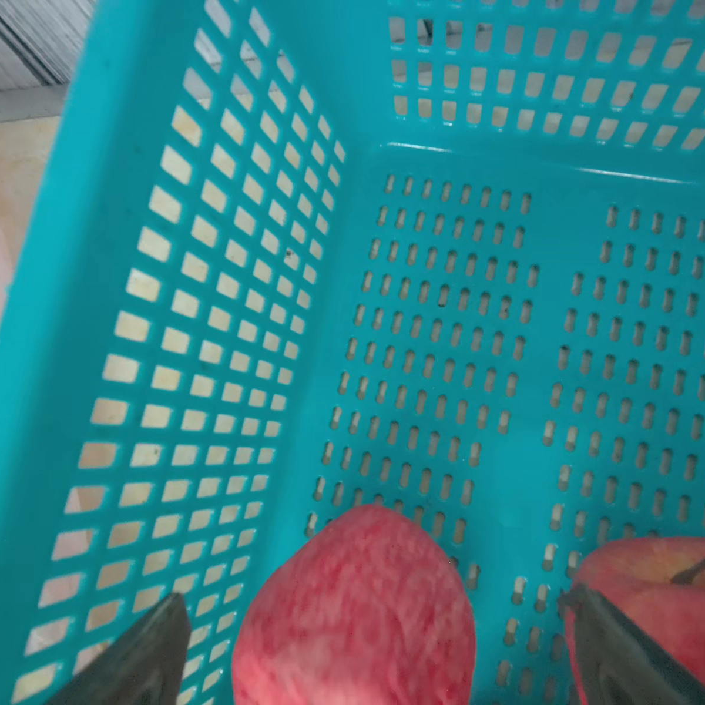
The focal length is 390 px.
> To grab the apple at (346, 641), do I steer left or right?
Left
> Fingertips to the basket at (205, 306): how far? A rough figure will do.
0.09 m
> In the wrist camera, up or down from the end effector centerline, how far is the apple at (346, 641)? A rough figure will do.
Down 0.02 m
> what depth is the apple at (346, 641) at
A rough figure will do.
0.11 m
